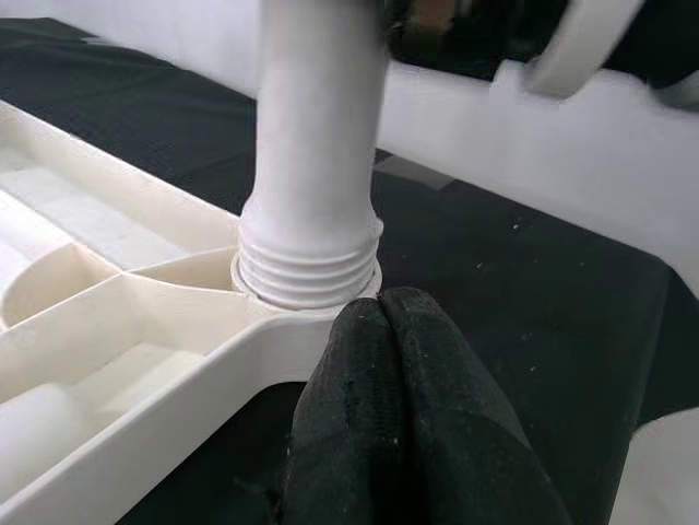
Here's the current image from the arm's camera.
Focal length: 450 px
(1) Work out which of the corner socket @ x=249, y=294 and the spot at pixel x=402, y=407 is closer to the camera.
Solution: spot at pixel x=402, y=407
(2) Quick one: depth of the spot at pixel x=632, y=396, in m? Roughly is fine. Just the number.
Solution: 0.21
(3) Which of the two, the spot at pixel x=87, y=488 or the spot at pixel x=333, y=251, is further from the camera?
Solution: spot at pixel x=333, y=251
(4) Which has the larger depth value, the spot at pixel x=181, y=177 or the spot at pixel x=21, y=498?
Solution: spot at pixel x=181, y=177
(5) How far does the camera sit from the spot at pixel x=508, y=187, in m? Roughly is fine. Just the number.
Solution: 0.39
